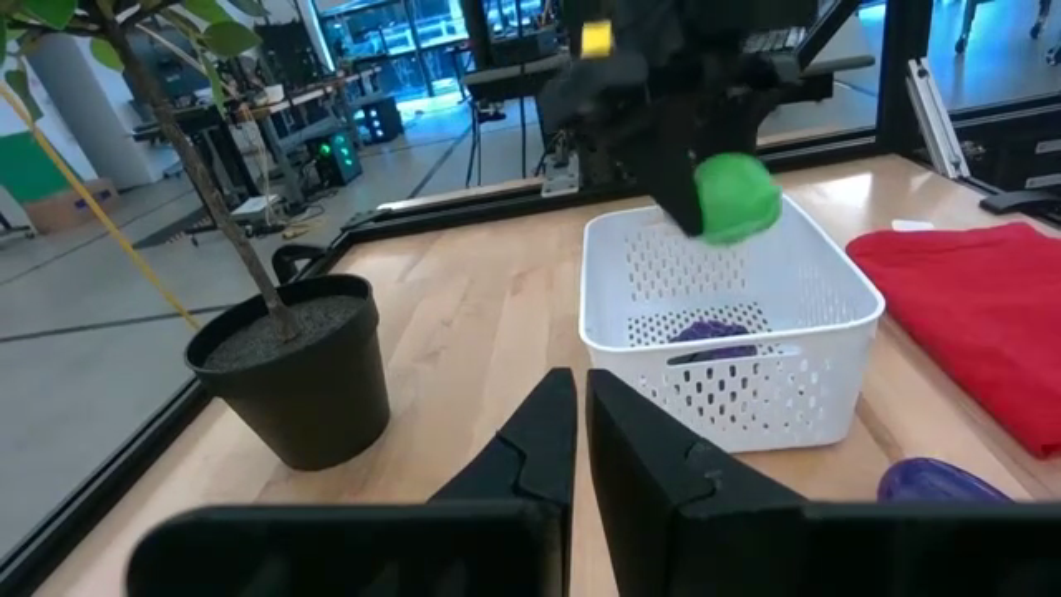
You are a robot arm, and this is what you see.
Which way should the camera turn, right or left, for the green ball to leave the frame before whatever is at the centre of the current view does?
Left.
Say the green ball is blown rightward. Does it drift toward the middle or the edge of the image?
The edge.
